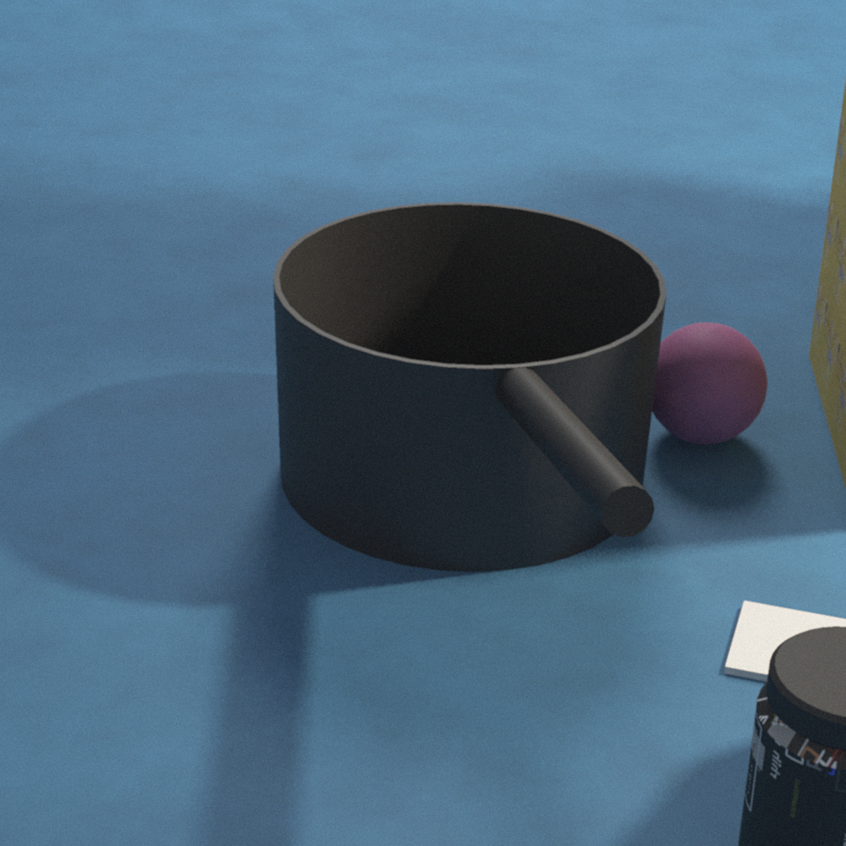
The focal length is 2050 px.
- Not the length, the width: how wide is the pot in inches? Round it.
- 7 inches
- The ball — depth in inches? Round it.
- 43 inches
- Estimate the camera's range to the pot. Report lengths in inches. Round it.
- 38 inches
